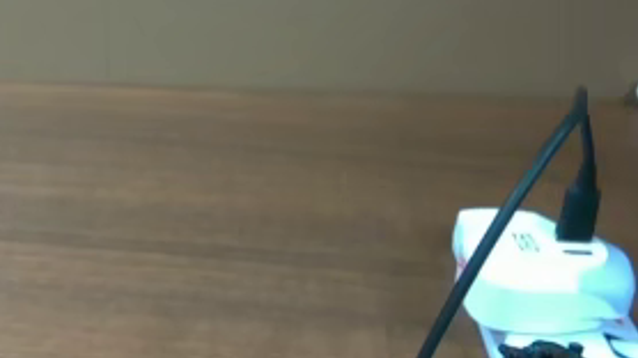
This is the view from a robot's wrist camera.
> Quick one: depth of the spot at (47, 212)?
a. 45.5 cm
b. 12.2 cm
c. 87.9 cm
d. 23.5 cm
a.
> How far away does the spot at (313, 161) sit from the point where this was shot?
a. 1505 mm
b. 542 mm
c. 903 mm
b.
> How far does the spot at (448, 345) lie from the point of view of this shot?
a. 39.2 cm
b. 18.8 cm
a.
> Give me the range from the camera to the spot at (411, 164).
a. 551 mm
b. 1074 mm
a.
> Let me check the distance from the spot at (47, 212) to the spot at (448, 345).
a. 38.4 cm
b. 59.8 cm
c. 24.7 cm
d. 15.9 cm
c.
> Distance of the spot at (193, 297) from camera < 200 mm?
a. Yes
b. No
b.
